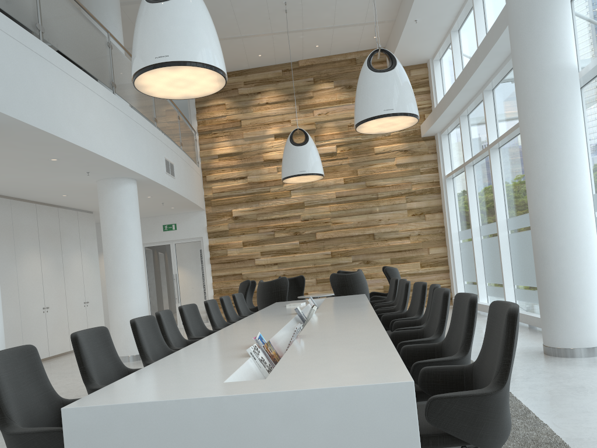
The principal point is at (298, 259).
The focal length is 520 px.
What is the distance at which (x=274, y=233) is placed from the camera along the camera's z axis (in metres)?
13.6

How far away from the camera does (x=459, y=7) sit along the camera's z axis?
408 inches

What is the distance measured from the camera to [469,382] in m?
2.74

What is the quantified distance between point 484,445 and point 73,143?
6.01 m

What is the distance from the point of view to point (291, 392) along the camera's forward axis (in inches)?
83.6

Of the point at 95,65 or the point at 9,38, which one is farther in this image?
the point at 95,65

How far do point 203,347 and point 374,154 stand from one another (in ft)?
34.1

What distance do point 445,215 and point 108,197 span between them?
7.99 meters

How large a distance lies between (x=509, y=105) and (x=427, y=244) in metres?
4.81

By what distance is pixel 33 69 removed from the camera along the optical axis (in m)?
5.79

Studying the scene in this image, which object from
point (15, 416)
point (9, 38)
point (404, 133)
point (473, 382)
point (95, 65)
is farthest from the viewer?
point (404, 133)

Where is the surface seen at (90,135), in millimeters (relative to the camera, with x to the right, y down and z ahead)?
(-2797, -1671, 6959)

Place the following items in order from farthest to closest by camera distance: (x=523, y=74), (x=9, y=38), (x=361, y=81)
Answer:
1. (x=361, y=81)
2. (x=523, y=74)
3. (x=9, y=38)

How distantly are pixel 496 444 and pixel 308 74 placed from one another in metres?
12.5

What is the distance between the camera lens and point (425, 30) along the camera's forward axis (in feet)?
36.9

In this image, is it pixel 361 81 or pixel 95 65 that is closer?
pixel 361 81

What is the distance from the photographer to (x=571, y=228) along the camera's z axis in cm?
557

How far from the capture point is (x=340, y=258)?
13.3 m

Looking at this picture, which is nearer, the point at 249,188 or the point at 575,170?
the point at 575,170

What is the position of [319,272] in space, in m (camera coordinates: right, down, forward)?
(0.55, 0.32, 13.41)

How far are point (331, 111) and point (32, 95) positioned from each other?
8.79 meters

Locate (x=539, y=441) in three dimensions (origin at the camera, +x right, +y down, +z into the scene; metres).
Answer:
(1.52, 1.14, 3.25)

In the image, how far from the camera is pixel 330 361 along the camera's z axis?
268 cm
